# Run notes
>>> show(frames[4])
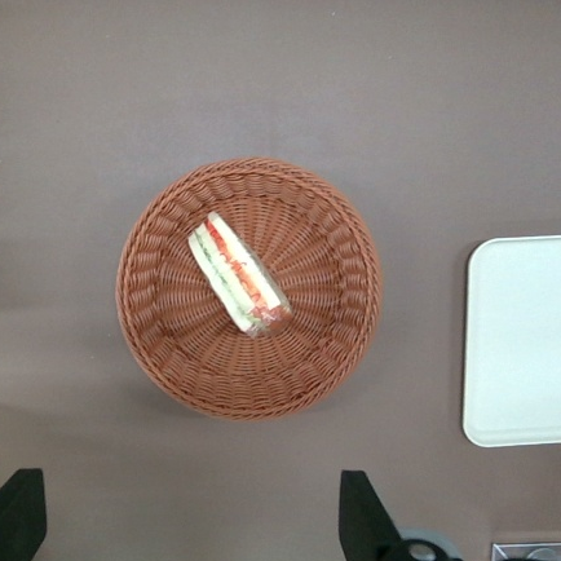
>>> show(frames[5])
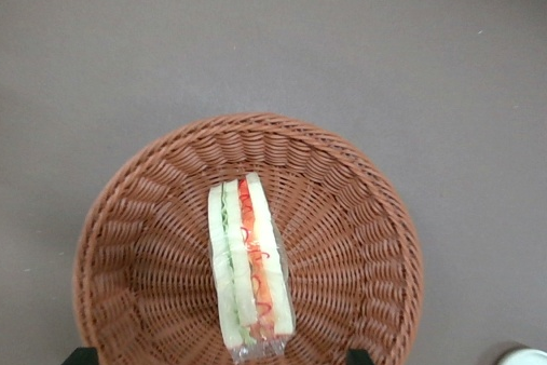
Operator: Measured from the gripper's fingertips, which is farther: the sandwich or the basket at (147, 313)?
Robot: basket
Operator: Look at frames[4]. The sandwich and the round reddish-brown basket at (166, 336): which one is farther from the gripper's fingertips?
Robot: round reddish-brown basket
